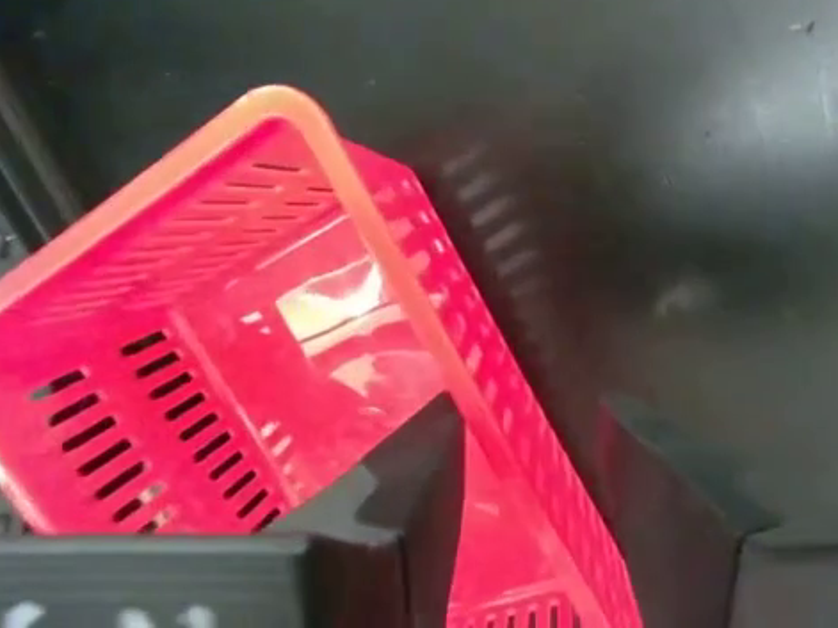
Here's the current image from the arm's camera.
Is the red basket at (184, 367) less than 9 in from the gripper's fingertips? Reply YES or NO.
YES.

